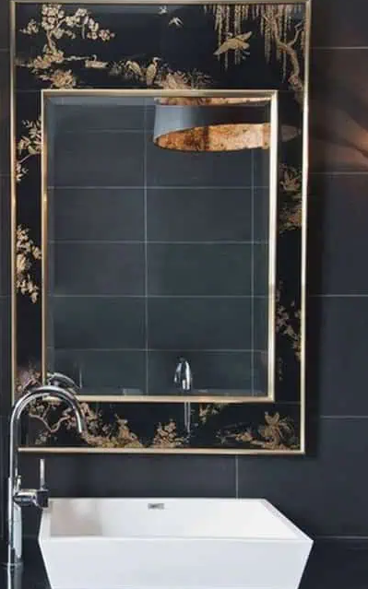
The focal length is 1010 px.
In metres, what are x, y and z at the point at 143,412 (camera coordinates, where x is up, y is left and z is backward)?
(-0.29, 0.10, -2.45)

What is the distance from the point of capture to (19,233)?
8.05 feet

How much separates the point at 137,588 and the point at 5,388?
729 mm

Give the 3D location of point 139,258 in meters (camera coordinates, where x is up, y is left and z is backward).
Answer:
(0.09, 0.11, -2.47)

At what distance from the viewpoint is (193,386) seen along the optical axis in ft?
8.06

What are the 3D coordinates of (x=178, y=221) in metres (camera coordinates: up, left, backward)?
(0.18, 0.01, -2.48)

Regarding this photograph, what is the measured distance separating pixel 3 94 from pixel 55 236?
0.37m

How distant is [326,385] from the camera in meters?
2.49

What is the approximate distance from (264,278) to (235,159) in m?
0.30

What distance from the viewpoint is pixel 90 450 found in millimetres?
2437

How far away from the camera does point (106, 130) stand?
8.12 feet

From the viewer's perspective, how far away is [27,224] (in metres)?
2.45

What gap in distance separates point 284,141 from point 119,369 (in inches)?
26.7

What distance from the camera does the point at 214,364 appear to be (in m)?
2.46

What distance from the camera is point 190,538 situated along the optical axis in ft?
6.17

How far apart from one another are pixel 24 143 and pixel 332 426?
1.02 m

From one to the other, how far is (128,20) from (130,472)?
1.09m

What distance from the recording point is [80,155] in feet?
8.11
